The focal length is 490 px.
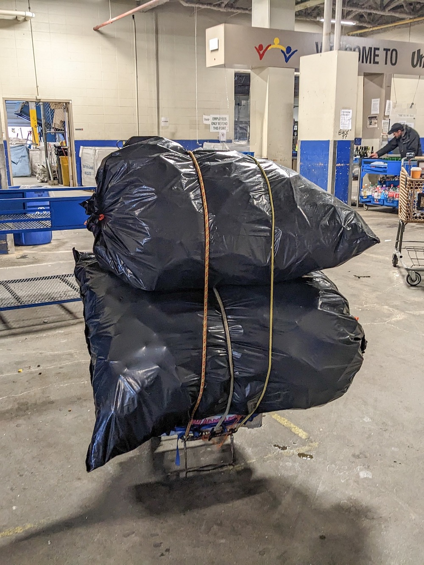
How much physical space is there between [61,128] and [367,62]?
736 cm

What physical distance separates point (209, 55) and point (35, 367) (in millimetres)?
6681

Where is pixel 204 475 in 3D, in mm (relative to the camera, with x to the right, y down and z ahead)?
(-32, 779, 1986)

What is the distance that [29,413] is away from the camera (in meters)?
2.47

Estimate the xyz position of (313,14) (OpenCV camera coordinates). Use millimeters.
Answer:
(2725, -7161, 13109)

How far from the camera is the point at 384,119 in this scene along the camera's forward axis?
1136 cm

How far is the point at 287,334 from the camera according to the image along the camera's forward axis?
1.63 metres

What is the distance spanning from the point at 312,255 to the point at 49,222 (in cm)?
325

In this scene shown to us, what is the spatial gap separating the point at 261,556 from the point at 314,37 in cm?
877

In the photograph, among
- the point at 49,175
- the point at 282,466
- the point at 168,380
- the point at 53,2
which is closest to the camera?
the point at 168,380

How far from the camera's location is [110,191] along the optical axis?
1695 millimetres

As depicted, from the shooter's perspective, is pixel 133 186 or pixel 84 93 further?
pixel 84 93

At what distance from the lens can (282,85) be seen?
28.7 feet

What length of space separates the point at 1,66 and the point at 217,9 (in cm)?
525

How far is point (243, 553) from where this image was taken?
1.60m

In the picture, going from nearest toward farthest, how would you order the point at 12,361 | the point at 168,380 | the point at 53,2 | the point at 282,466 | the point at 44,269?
1. the point at 168,380
2. the point at 282,466
3. the point at 12,361
4. the point at 44,269
5. the point at 53,2

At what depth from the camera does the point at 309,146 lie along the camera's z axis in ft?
26.4

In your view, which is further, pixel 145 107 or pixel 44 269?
pixel 145 107

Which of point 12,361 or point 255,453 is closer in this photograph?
point 255,453

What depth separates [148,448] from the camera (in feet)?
7.09

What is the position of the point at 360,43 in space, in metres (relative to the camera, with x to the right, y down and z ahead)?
(2.58, -4.14, 8.53)

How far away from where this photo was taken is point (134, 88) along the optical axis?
11602 millimetres

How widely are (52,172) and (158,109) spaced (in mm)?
3369
